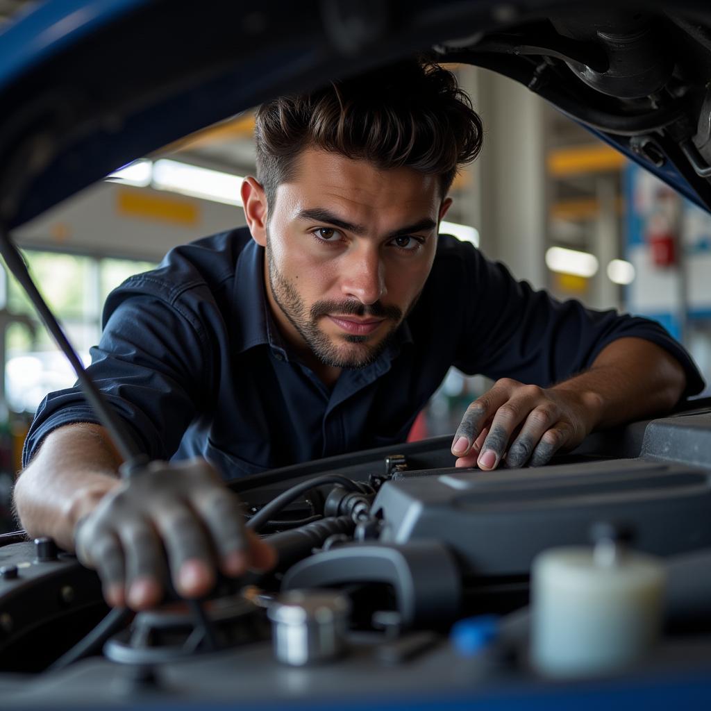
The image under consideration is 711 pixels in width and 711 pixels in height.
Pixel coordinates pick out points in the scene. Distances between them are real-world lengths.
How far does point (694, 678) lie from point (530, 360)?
139cm

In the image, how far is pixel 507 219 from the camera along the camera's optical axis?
518 centimetres

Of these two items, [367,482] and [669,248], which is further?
[669,248]

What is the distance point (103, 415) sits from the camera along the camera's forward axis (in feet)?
2.09

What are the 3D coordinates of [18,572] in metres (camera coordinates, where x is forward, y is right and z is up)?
(0.78, -0.33, -0.21)

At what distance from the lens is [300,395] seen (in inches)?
60.9

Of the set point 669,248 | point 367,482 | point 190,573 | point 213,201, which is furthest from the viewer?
point 213,201

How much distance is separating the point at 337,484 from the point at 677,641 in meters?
0.64

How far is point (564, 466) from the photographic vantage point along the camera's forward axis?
31.4 inches

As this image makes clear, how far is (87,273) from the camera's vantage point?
7.54m

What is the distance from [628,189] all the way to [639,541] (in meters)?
6.19

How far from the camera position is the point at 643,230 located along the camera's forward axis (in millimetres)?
6074

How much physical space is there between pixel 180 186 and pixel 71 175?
25.4 ft

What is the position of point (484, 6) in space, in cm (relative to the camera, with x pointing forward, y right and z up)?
(53, 9, 23)

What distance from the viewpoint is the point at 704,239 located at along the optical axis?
19.2ft

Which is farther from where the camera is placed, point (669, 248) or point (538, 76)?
point (669, 248)

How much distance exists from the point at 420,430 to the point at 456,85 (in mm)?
4470

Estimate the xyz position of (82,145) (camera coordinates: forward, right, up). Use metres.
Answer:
(0.60, -0.20, 0.16)

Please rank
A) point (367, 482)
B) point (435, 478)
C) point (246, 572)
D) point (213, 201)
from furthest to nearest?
point (213, 201) → point (367, 482) → point (435, 478) → point (246, 572)

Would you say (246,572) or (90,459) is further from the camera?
(90,459)

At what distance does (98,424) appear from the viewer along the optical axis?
1063mm

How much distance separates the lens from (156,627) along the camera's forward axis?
559 millimetres

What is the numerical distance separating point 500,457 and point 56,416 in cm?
59
